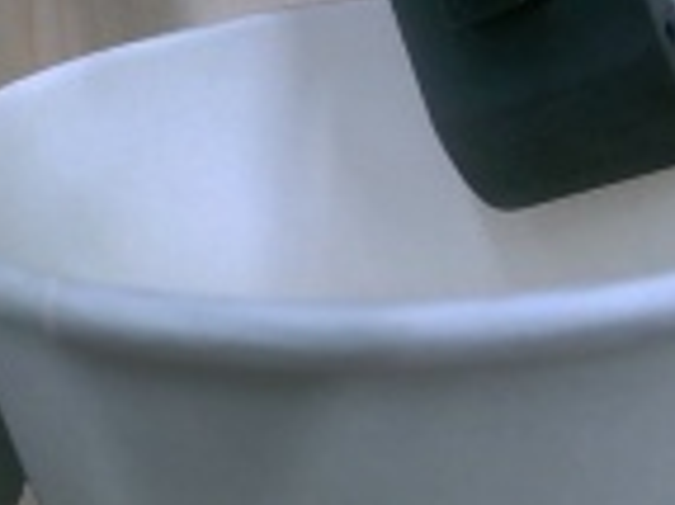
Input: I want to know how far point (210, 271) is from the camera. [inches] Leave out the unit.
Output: 3.6
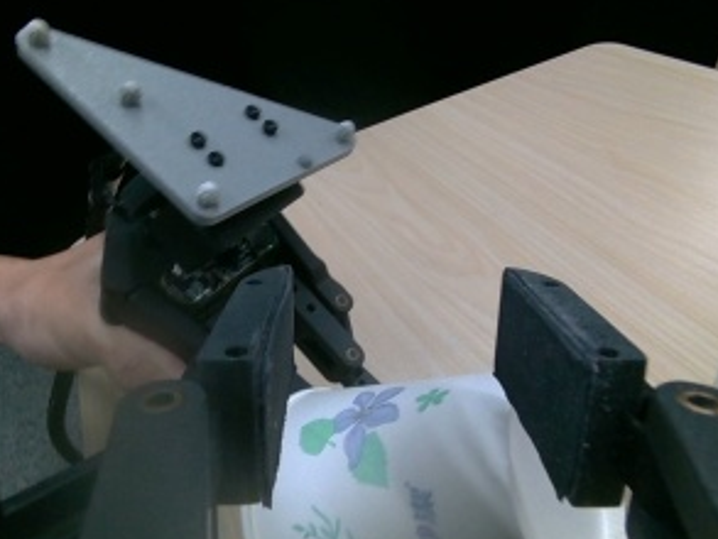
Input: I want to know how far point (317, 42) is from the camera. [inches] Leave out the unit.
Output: 32.2
